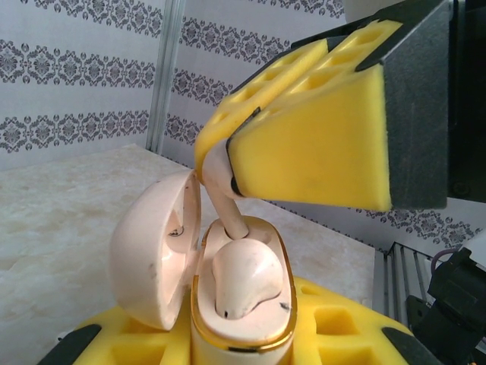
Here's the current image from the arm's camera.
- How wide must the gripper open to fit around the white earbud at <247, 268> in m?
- about 0.016 m
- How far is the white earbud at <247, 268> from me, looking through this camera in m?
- about 0.067 m
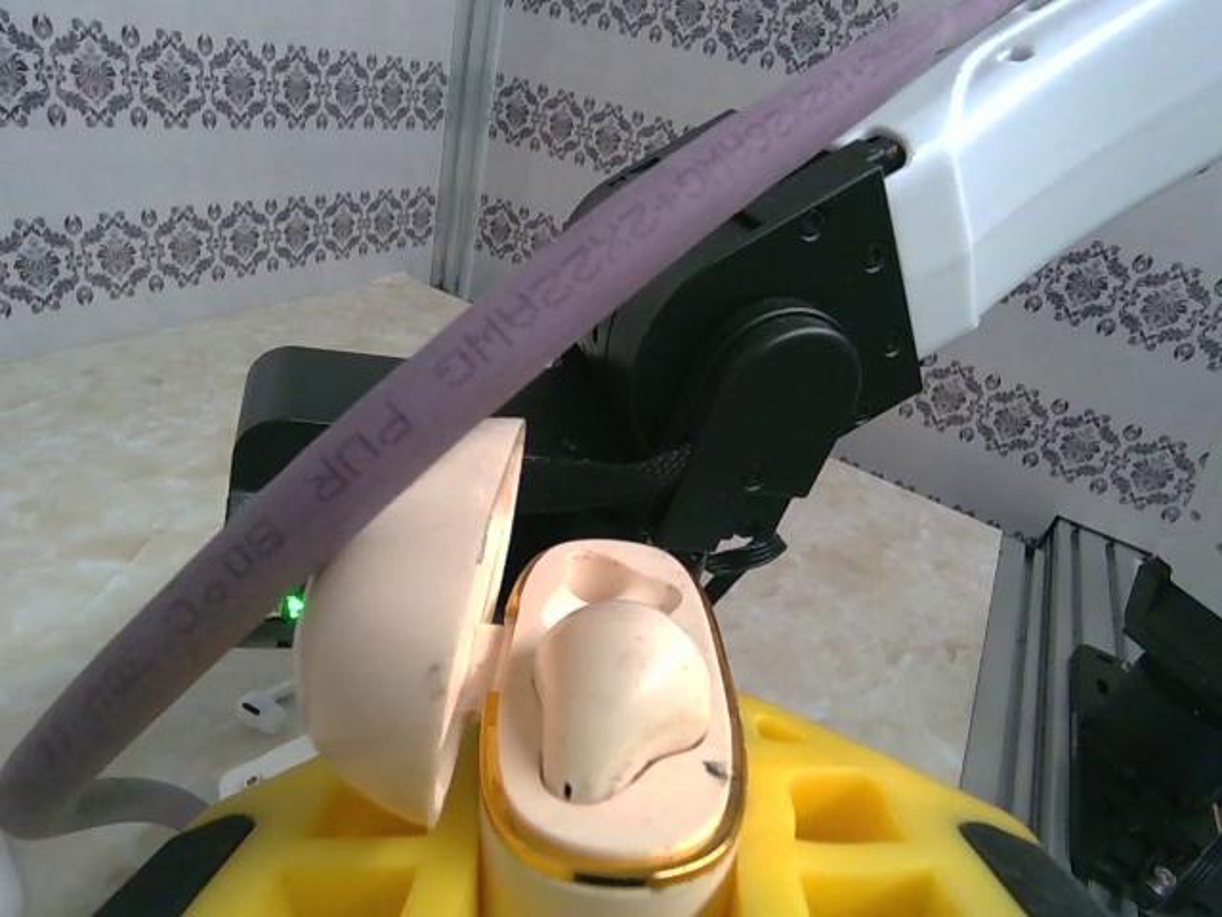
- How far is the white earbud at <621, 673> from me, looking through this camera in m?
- about 0.059 m
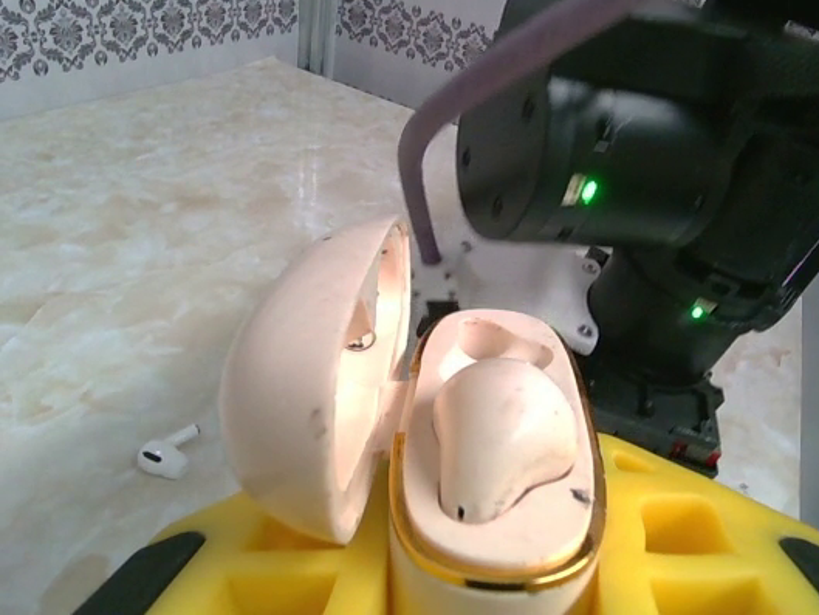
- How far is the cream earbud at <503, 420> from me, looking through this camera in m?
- about 0.059 m
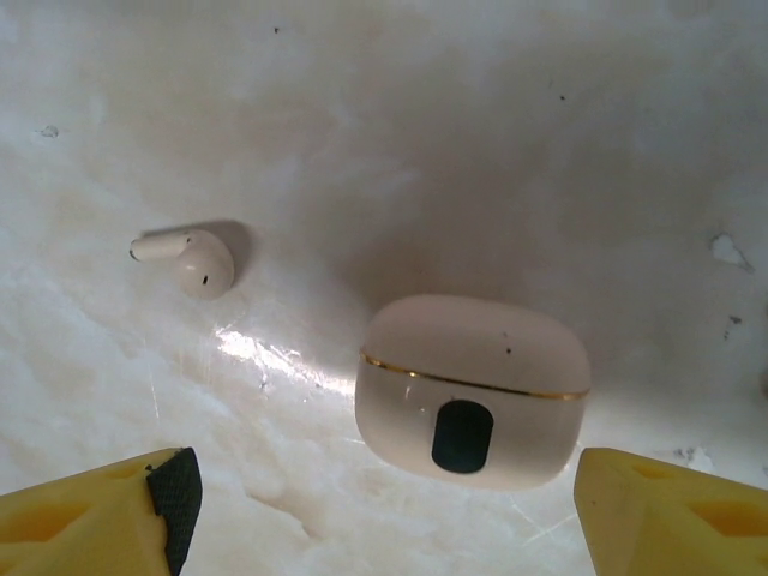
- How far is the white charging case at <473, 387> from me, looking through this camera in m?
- about 0.102 m
